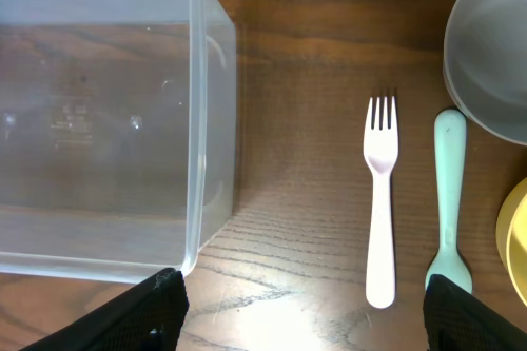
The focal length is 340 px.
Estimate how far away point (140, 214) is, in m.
0.290
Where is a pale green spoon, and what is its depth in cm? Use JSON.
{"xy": [447, 266], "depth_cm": 25.8}
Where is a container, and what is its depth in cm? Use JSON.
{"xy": [100, 93], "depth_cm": 28.6}
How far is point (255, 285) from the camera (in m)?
0.283
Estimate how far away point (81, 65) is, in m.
0.286
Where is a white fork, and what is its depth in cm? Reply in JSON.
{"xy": [382, 148], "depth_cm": 25.7}
